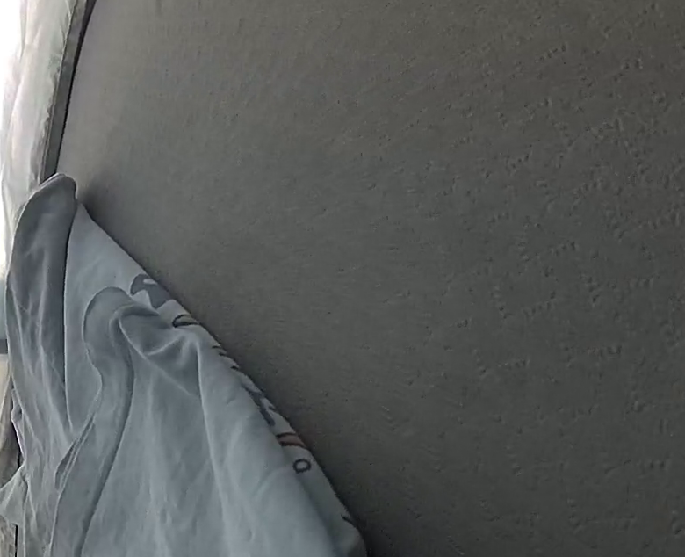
Which sits in front relative to the camera, the surface at (x=524, y=220) or the surface at (x=616, y=393)?
Answer:
The surface at (x=616, y=393)
Given the surface at (x=523, y=454) and the surface at (x=312, y=68), return the one farther from the camera.
Answer:
The surface at (x=312, y=68)
i need the depth for the surface at (x=615, y=276)
I need it in millimetres.
Answer:
121 millimetres
Between the surface at (x=523, y=454) and the surface at (x=153, y=550), what's the distance in millimetres?
Answer:
151 millimetres
Could you estimate how far the surface at (x=153, y=550) is from the camera in millimetres?
Answer:
217 millimetres
From this vantage point, how far off is the surface at (x=604, y=491) in millimetres?
Answer:
116 millimetres
Next, the distance between the surface at (x=604, y=491) and the surface at (x=616, y=393). I need it in millimetres.
Answer:
19 millimetres
